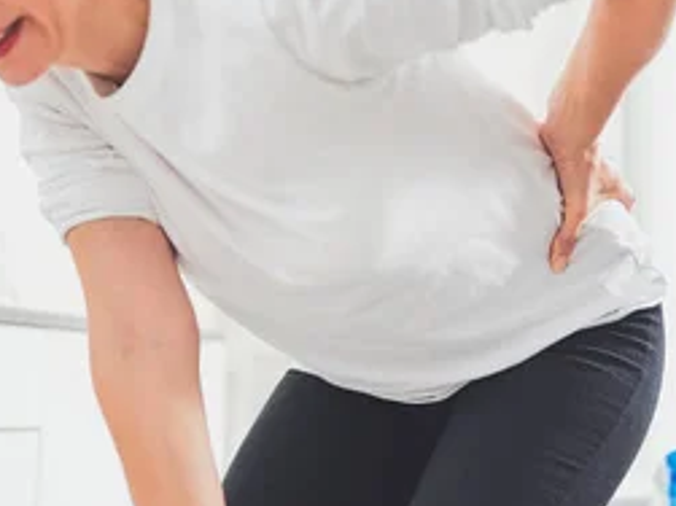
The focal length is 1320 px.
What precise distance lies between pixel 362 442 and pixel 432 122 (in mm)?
303

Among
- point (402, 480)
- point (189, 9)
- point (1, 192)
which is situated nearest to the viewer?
point (189, 9)

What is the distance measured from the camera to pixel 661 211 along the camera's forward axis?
371 centimetres

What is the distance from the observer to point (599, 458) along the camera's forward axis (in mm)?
1056

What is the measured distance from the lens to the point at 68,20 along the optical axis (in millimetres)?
978

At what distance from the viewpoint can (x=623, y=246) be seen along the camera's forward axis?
1.10 m

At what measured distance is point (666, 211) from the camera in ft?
12.2

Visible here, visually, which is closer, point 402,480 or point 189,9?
point 189,9

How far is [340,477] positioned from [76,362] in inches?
57.7

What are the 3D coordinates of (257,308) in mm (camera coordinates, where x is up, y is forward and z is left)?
(-46, 1096, 66)

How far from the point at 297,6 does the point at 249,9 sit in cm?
5

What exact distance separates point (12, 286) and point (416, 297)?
6.89 ft

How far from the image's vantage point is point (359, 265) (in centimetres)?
99

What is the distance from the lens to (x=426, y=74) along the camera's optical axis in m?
1.04

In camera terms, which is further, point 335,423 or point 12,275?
point 12,275

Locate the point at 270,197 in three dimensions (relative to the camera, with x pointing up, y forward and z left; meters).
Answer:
(0.04, 1.01, 0.05)

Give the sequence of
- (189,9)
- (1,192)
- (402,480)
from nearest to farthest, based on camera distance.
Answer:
(189,9), (402,480), (1,192)

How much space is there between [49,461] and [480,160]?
1566 mm

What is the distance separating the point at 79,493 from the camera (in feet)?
8.21

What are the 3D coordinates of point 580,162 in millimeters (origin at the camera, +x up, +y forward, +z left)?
(75, 1074, -200)

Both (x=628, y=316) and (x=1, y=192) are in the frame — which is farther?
(x=1, y=192)

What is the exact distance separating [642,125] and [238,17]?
2.98 meters

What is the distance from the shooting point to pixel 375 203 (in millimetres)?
990
